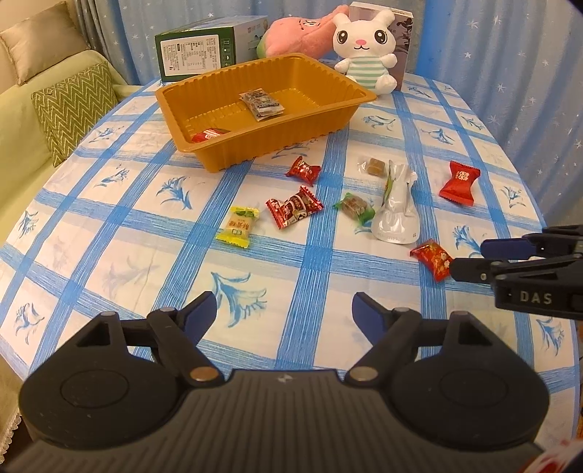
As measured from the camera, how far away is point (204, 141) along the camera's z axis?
264 millimetres

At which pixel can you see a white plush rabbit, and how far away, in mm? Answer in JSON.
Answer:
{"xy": [364, 48], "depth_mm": 405}

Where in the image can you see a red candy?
[210,134]

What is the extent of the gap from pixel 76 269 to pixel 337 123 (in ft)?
1.27

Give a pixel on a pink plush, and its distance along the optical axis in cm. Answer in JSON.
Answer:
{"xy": [294, 31], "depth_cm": 48.6}

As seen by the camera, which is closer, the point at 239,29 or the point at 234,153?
the point at 234,153

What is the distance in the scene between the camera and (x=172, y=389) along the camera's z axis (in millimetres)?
52

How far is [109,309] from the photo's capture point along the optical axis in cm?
21.3

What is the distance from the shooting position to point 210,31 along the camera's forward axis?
0.44 meters

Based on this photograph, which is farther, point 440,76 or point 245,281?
point 440,76

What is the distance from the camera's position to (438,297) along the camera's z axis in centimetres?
22.2

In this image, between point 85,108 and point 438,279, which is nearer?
point 438,279

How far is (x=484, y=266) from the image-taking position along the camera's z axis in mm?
157

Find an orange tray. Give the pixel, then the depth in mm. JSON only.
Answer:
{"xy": [364, 95], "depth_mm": 344}

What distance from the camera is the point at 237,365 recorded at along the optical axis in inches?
7.48

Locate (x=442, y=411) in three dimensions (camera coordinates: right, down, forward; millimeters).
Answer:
(34, 39, 41)

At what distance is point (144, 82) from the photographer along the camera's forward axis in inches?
44.01

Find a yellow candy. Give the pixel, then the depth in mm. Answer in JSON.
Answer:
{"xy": [238, 226], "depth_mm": 262}

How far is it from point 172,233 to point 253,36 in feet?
1.80

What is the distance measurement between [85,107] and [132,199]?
3.305ft

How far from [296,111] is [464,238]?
316 millimetres

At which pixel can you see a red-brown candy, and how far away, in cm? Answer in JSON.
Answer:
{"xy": [293, 209], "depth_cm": 27.3}

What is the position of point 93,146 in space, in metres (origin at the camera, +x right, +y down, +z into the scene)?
(-0.343, -0.150, 0.383)
